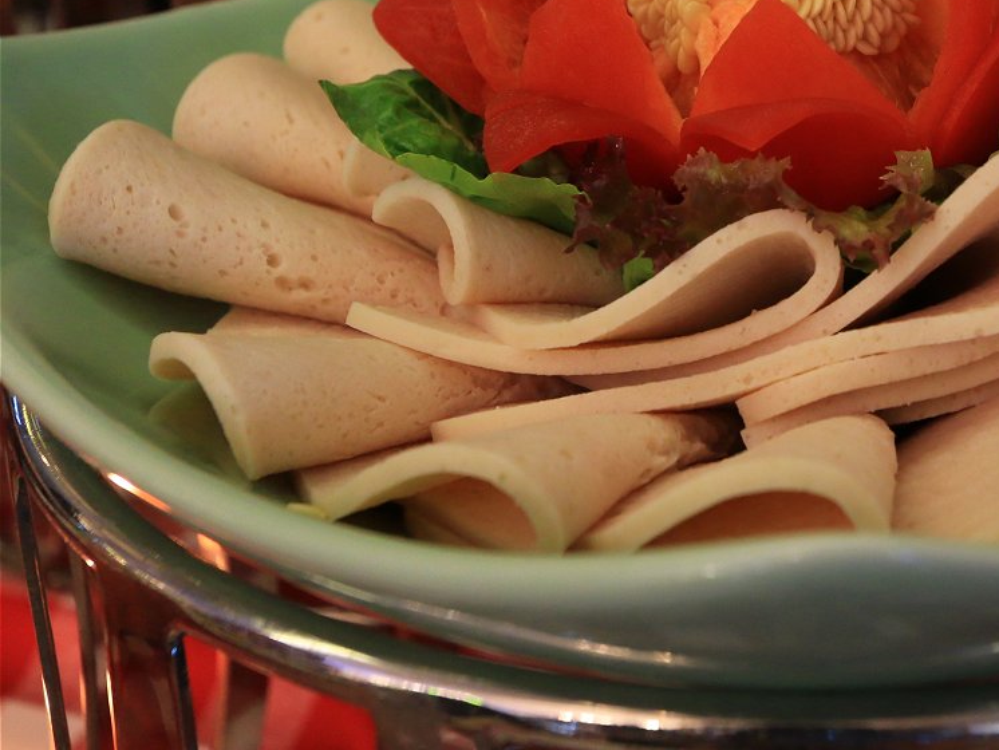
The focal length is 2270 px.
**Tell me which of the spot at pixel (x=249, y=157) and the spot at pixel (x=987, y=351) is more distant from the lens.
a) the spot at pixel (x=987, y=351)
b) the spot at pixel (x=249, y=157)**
b) the spot at pixel (x=249, y=157)

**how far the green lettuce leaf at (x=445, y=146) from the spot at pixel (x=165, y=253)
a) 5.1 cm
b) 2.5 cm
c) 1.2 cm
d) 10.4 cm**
a) 5.1 cm

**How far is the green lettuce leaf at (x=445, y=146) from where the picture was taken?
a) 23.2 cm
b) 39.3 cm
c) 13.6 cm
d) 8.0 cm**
b) 39.3 cm

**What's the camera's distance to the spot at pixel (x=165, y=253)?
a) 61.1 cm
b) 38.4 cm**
b) 38.4 cm

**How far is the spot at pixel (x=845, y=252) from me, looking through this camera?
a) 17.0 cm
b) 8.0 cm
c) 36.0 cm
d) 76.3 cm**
c) 36.0 cm

